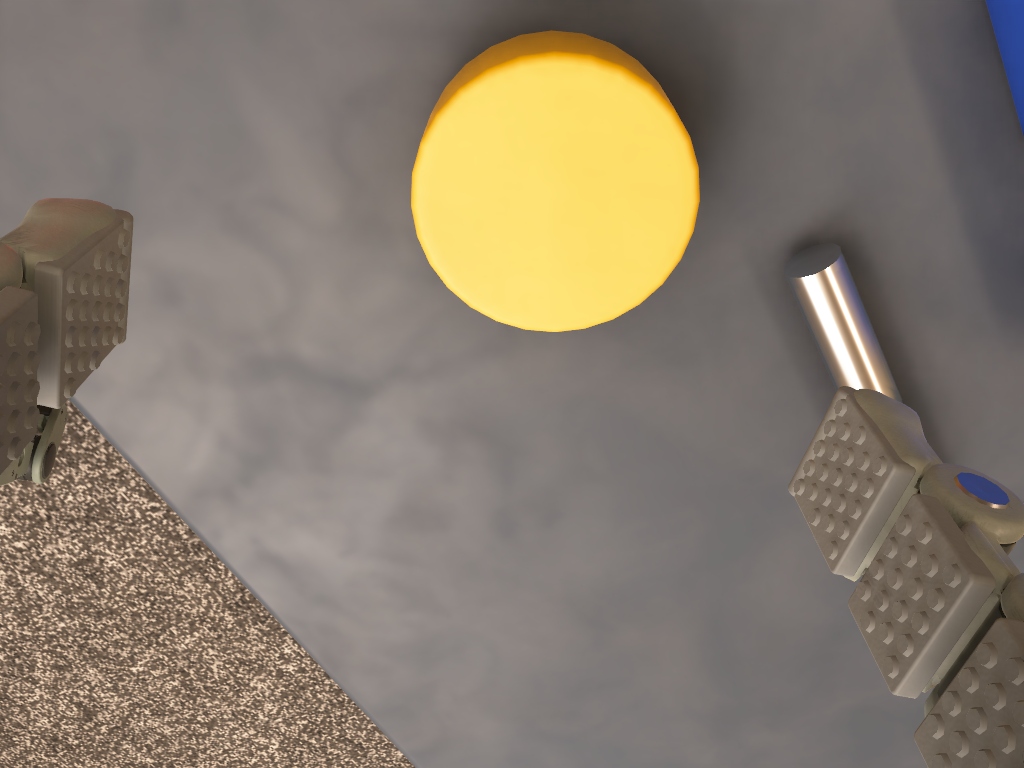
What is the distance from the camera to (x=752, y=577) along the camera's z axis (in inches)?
12.35

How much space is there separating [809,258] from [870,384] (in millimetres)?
41

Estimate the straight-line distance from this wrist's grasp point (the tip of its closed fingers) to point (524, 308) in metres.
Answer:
0.082

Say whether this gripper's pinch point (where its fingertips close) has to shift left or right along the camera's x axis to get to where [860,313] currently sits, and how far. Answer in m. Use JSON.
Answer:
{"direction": "right", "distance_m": 0.100}

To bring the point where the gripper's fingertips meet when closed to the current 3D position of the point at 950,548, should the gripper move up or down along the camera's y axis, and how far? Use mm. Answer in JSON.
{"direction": "down", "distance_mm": 25}

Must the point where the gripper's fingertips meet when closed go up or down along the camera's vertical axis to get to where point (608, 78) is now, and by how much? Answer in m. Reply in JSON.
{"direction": "up", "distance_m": 0.064}

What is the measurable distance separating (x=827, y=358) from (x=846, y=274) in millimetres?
26

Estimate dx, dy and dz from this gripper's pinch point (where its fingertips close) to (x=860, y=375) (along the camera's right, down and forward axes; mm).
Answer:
(103, 2, 105)

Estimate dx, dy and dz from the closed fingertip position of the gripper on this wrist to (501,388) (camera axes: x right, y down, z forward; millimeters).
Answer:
(1, 5, 127)

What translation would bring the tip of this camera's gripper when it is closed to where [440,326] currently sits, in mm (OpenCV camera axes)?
(-17, -13, 116)

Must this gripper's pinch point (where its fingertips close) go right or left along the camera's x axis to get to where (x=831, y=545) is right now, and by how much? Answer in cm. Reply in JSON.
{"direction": "right", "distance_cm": 5.5}

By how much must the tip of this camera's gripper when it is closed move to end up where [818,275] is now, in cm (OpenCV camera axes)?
(8.6, -2.5, 9.0)

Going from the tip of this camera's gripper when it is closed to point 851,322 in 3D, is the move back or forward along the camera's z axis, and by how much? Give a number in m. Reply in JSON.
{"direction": "forward", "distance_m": 0.097}

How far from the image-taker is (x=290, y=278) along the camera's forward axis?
0.259 meters

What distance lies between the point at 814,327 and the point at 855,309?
0.039 ft

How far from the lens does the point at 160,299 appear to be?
262 mm

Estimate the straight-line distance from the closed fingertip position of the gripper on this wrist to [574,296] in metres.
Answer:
0.083

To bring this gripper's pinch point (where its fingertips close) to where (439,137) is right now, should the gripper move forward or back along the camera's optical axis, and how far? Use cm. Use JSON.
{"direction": "forward", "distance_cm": 5.8}

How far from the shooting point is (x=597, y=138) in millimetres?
208

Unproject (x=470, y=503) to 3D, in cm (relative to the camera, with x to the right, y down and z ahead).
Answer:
(-1.4, 4.0, 29.9)
